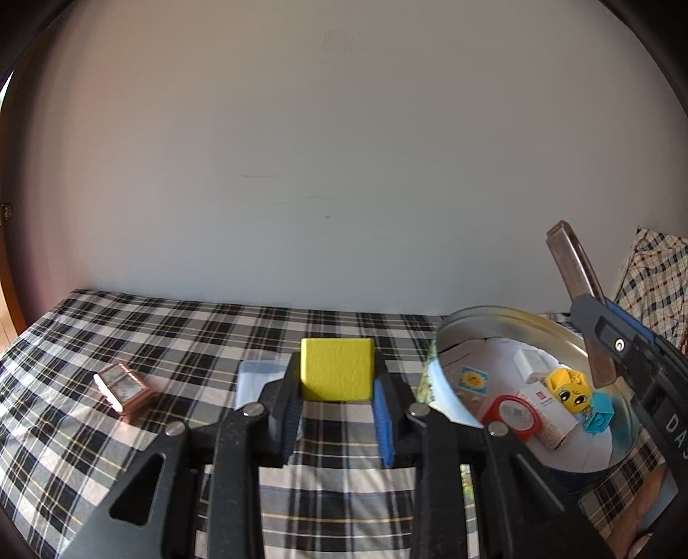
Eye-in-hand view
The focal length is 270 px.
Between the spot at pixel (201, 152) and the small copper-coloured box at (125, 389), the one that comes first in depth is the small copper-coloured box at (125, 389).
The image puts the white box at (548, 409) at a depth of 6.8 in.
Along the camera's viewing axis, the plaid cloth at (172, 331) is 11.5 in out.
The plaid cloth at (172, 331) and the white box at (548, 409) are 17.2 in apart.
